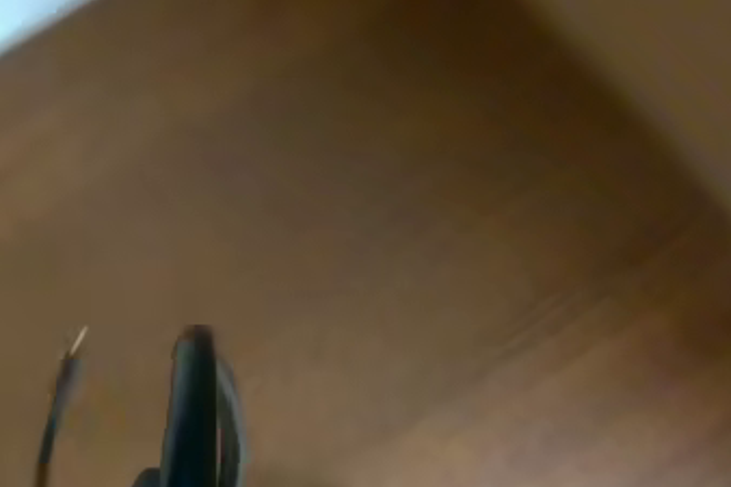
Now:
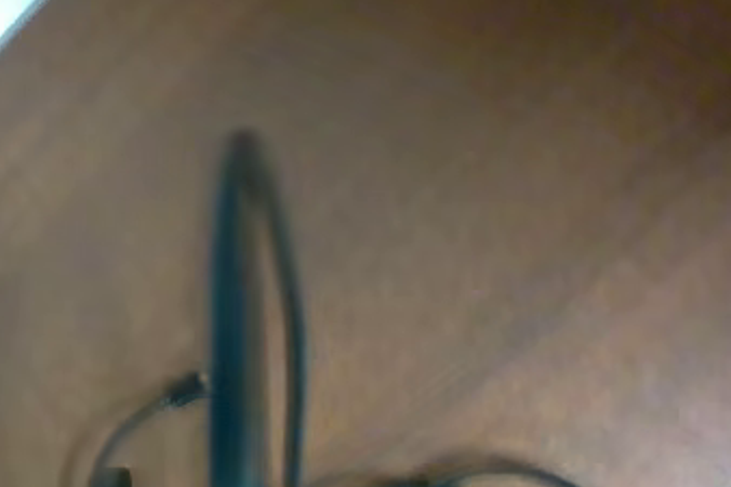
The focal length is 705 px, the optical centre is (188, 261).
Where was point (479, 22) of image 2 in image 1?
[467, 133]
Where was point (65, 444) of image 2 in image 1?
[48, 405]
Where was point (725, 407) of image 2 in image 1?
[585, 471]
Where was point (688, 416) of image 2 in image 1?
[559, 473]
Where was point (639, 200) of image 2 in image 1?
[557, 304]
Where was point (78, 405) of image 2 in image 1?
[66, 373]
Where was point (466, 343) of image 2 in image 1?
[409, 386]
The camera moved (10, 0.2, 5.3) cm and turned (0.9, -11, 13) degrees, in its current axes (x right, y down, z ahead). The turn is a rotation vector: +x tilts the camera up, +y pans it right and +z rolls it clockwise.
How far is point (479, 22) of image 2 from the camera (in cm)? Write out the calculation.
Same point in image 1: (467, 133)
Lens distortion: small
With the camera's turn undone = (467, 133) rotated by (-0.9, 11, -13) degrees = (596, 51)
Disparity in x = 596 - 479 = 117 px
Pixels from centre = 596 - 188 = 408 px
Depth = (focal length * move right - pixels from centre * move ahead) / disparity = (705 * 10 - 408 * 5.3) / 117 = (7050 - 2162.4) / 117 = 4887.6 / 117 = 41.8 cm
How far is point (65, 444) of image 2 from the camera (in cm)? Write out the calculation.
Same point in image 1: (48, 405)
Lens distortion: small
With the camera's turn undone = (48, 405) rotated by (-0.9, 11, -13) degrees = (220, 427)
Disparity in x = 220 - 65 = 155 px
Pixels from centre = 220 - 188 = 32 px
Depth = (focal length * move right - pixels from centre * move ahead) / disparity = (705 * 10 - 32 * 5.3) / 155 = (7050 - 169.6) / 155 = 6880.4 / 155 = 44.4 cm
